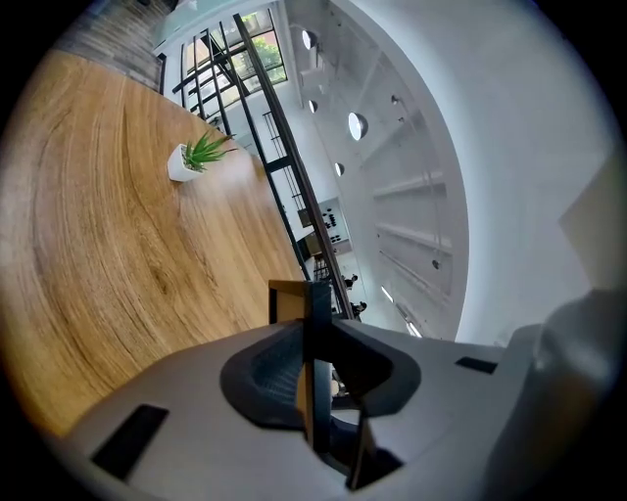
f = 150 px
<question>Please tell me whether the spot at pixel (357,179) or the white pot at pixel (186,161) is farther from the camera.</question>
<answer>the spot at pixel (357,179)</answer>
